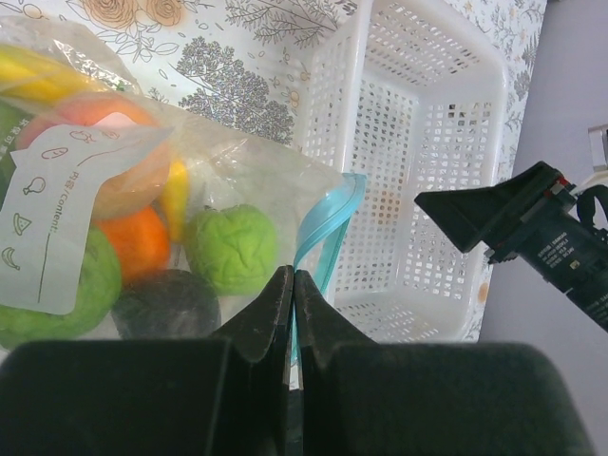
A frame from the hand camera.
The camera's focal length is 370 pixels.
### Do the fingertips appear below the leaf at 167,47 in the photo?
Yes.

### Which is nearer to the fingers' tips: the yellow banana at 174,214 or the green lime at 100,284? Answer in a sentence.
That's the green lime.

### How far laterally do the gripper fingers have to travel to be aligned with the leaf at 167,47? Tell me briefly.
Best guess: 4.1 in to the left.

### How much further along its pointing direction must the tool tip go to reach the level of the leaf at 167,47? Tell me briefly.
The leaf at 167,47: 8.8 in.

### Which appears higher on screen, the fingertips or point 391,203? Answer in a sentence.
Point 391,203 is higher in the camera image.

